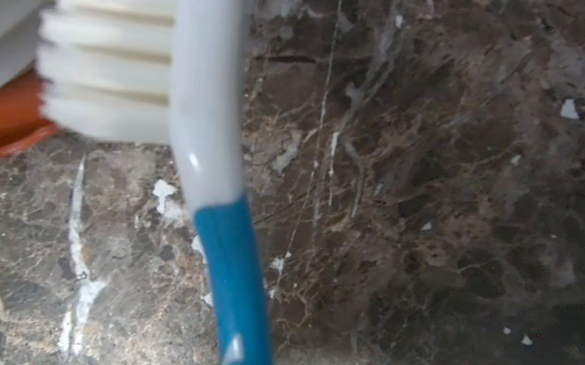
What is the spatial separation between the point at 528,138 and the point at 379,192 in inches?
2.17

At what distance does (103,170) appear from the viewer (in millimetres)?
146

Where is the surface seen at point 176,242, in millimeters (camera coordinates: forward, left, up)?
(147, 44, -21)

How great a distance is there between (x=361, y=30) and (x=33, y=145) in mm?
127

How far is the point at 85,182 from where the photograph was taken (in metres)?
0.145

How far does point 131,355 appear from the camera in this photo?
14.5 cm

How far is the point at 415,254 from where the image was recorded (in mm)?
154

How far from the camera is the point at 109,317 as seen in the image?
145 millimetres

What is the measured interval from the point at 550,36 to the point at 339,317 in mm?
119

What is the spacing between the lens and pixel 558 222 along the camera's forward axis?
0.518 feet

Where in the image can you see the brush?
(240,288)

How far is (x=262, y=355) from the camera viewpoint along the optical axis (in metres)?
0.069

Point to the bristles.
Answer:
(112, 7)

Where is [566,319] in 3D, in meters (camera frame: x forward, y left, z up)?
(0.158, -0.099, -0.048)

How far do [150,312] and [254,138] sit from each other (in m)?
0.073

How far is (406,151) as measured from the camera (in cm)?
15.4
